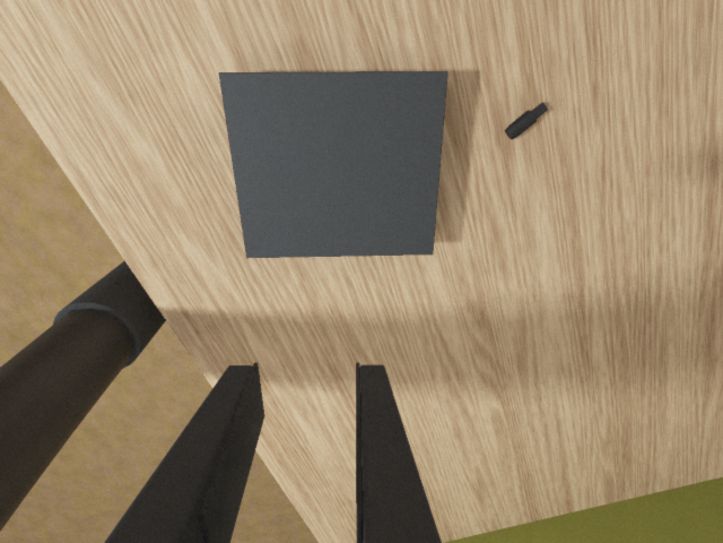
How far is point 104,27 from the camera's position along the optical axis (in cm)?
30.7

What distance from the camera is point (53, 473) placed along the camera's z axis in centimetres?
167.5

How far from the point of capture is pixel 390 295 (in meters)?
0.42

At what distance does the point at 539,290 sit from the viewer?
0.42m

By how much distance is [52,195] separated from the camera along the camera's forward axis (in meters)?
1.15

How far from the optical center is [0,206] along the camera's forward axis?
3.810 ft

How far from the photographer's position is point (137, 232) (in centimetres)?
38.2

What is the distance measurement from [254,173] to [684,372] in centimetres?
56.5

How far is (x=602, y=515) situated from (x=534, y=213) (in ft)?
1.69

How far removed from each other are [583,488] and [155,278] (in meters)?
0.66

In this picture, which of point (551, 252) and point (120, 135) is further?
point (551, 252)

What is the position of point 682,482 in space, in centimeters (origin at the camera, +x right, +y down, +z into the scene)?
(48.8, 32.0, 57.9)

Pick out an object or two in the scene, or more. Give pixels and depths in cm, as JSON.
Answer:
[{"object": "box", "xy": [336, 161], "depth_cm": 31.7}, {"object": "plug", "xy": [525, 121], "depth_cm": 33.6}]

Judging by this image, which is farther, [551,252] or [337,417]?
[337,417]

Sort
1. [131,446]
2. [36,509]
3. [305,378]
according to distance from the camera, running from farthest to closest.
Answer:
[36,509] → [131,446] → [305,378]

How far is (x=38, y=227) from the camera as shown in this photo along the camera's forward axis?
1.19 metres

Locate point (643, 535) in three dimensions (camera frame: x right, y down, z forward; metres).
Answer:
(0.405, 0.379, 0.548)

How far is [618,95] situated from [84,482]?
2.29 meters
